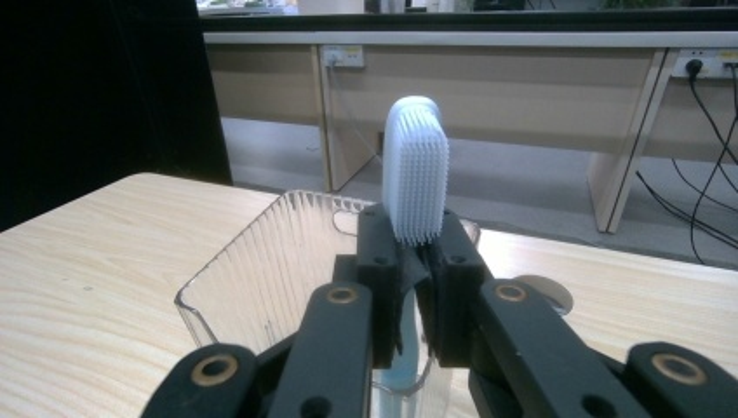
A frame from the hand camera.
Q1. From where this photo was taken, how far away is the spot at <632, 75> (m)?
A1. about 1.129 m

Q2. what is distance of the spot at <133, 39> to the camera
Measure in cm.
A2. about 115.8 cm

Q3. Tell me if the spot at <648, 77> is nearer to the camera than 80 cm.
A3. no

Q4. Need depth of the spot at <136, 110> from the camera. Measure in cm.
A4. about 125.3 cm

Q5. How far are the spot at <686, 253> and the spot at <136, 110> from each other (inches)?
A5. about 75.0 in

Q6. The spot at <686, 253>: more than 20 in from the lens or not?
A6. yes

